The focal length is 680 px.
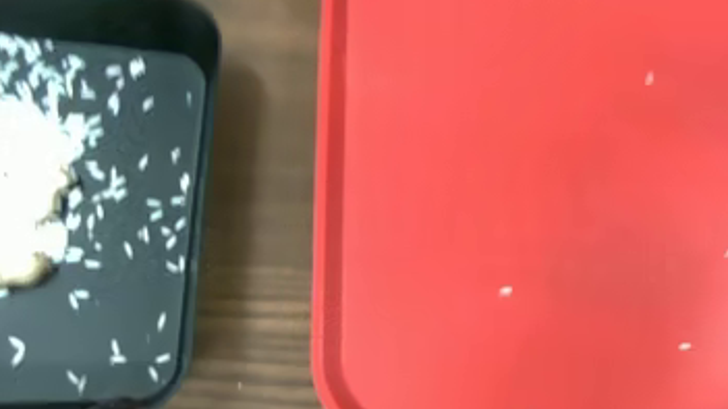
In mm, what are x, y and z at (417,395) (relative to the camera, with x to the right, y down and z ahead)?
(26, 89, 315)

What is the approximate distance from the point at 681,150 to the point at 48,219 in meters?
0.331

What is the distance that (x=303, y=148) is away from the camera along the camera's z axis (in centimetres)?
35.0

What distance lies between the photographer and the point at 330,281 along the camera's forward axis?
12.72 inches

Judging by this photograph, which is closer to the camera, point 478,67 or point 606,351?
point 606,351

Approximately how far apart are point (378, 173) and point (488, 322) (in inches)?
3.69

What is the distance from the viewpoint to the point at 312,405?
1.024ft

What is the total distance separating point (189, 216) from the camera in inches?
12.92

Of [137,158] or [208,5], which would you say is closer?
[137,158]

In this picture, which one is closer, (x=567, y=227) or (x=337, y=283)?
(x=337, y=283)

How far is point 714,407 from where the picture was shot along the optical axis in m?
0.331

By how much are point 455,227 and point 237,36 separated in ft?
0.495

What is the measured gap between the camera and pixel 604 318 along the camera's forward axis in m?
0.338

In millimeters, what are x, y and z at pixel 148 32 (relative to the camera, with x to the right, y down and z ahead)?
(-101, -83, 342)

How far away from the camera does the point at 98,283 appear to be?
0.315 m

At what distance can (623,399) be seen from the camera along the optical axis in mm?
326

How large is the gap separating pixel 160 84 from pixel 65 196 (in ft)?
0.224

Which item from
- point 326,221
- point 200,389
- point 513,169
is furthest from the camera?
point 513,169

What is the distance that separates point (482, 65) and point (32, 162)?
22.6 cm

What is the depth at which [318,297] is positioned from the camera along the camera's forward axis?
0.312 m

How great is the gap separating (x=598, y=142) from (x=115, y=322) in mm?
262

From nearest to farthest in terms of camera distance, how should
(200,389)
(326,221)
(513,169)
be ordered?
(200,389) → (326,221) → (513,169)

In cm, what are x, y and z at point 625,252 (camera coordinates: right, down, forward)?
(14.3, 2.6, 35.2)
